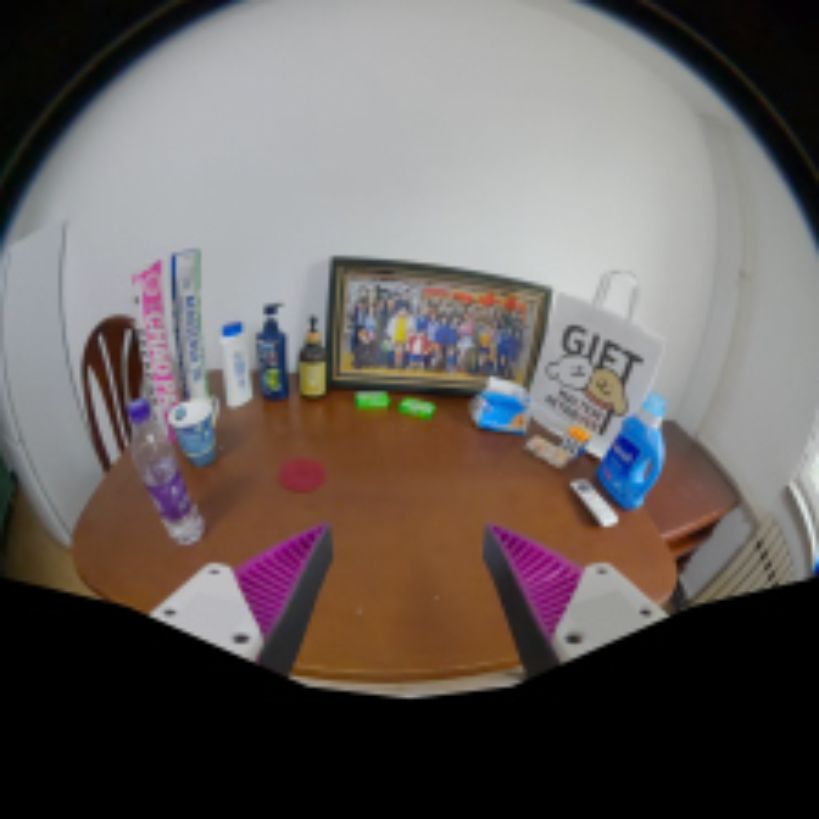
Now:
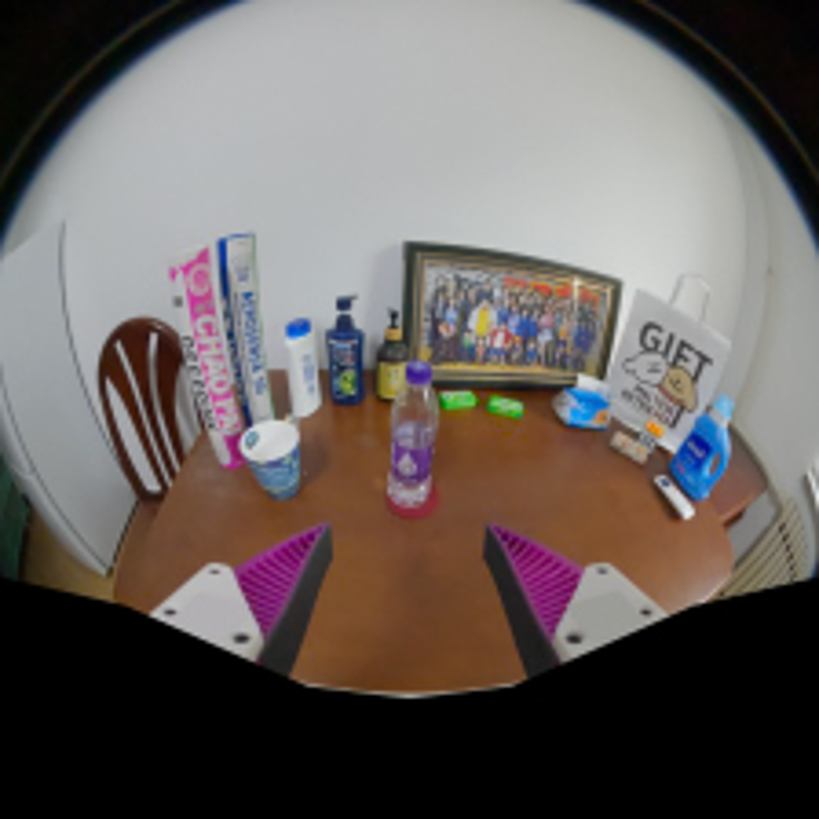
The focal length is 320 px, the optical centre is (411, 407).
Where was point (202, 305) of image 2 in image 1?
[153, 304]
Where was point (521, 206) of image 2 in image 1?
[444, 220]
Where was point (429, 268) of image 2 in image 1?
[352, 280]
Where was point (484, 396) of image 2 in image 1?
[397, 397]
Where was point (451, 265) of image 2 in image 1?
[373, 277]
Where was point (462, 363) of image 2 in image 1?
[382, 368]
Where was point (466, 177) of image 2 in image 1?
[392, 196]
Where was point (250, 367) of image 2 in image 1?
[189, 358]
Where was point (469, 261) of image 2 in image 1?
[391, 273]
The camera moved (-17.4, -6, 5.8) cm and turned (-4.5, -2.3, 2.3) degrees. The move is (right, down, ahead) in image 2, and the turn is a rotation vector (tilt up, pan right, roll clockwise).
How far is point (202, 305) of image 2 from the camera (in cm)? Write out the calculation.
Match in image 1: (153, 304)
Lens distortion: too large to triangulate
Depth ≈ 35.9 cm
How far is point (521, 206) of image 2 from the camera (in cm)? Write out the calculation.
Match in image 1: (444, 220)
Lens distortion: too large to triangulate
Depth ≈ 64.0 cm
